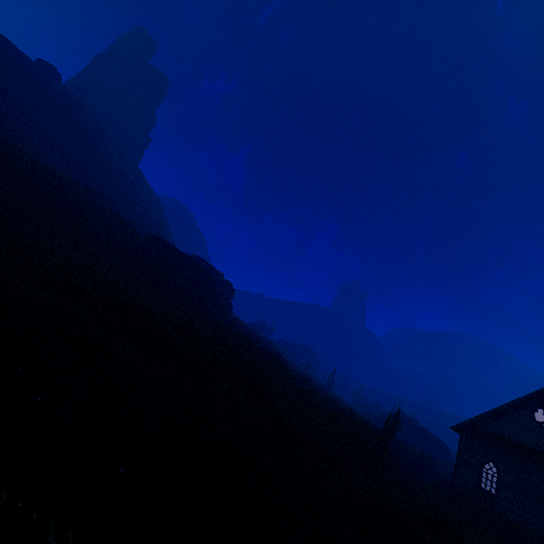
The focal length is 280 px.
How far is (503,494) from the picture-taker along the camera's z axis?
18.5 meters

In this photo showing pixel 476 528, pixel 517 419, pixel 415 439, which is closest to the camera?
pixel 476 528

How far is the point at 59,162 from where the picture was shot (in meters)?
35.8

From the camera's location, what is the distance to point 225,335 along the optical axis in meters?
24.7

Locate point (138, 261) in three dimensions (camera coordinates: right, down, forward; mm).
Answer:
(-12623, -971, 26394)

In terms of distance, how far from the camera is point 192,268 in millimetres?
36639

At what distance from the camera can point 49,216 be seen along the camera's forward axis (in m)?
21.4

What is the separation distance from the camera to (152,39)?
66.8 metres

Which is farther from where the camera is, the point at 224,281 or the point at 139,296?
the point at 224,281

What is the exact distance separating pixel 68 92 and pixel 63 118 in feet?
18.9

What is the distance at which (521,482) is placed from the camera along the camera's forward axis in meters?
18.2

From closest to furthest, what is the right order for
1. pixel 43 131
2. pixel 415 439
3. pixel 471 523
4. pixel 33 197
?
pixel 471 523 < pixel 33 197 < pixel 43 131 < pixel 415 439

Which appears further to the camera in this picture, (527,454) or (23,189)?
(23,189)

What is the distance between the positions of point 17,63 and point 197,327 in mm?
43420

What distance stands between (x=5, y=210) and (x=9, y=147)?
898 centimetres

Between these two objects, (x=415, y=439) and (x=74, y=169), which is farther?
(x=415, y=439)

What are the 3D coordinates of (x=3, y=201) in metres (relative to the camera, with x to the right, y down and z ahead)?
(-17.88, -4.69, 18.61)

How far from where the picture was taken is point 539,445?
60.8 feet

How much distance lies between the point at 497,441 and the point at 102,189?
52662 millimetres

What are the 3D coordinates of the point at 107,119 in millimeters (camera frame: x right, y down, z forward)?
(-34690, -32054, 58899)

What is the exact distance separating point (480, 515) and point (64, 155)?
2238 inches

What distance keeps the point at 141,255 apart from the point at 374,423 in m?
47.5

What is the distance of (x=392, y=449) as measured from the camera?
27.1 m
